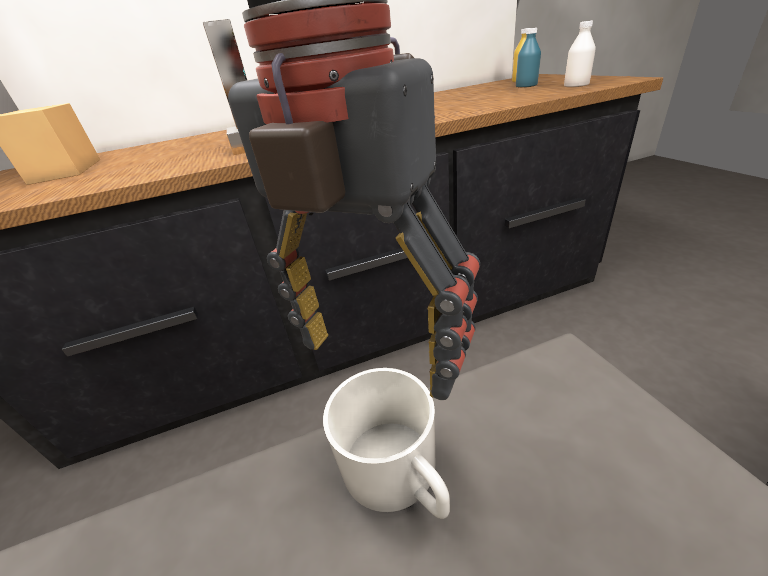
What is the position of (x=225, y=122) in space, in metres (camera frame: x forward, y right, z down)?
(1.496, -0.658, -0.688)

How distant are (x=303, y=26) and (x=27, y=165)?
1362 mm

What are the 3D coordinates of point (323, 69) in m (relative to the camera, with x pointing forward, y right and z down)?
(0.143, -0.024, -0.087)

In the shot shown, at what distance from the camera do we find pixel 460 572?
0.292 m

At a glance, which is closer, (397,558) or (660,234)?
(397,558)

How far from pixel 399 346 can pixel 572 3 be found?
2.520 metres

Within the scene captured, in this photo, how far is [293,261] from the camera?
0.869 feet

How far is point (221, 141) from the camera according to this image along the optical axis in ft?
4.200

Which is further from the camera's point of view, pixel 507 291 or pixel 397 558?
pixel 507 291

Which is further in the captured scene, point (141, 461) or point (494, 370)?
point (141, 461)

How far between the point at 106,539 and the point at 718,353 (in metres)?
1.853

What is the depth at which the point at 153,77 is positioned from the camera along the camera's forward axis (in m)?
1.346

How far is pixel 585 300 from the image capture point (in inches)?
67.62

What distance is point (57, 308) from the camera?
100.3cm

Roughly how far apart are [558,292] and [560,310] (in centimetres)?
13.3

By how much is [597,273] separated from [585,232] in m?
0.407

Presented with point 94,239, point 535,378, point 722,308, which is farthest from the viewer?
point 722,308

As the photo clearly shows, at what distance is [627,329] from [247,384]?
157.2 centimetres

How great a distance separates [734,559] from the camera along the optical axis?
279 millimetres

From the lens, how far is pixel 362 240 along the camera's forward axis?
48.34 inches

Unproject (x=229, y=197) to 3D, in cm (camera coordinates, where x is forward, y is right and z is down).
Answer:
(103.8, -44.5, -26.1)

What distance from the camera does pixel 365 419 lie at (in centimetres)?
39.4

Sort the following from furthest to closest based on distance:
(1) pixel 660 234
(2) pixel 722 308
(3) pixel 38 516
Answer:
(1) pixel 660 234 → (2) pixel 722 308 → (3) pixel 38 516
